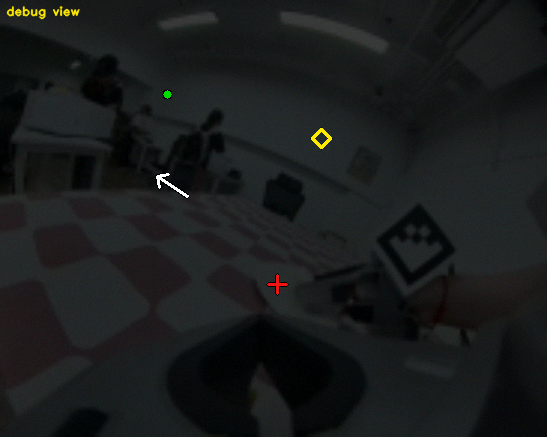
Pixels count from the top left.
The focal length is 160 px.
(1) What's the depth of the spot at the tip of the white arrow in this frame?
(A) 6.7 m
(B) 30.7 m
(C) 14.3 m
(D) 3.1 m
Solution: D
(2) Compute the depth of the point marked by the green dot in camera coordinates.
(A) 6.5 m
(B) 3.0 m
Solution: B
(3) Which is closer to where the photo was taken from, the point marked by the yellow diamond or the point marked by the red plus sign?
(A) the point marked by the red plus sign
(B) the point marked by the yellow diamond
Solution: A
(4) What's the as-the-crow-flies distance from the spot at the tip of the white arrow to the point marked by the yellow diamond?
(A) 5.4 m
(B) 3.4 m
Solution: B
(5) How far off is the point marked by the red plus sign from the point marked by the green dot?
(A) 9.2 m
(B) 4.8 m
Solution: B
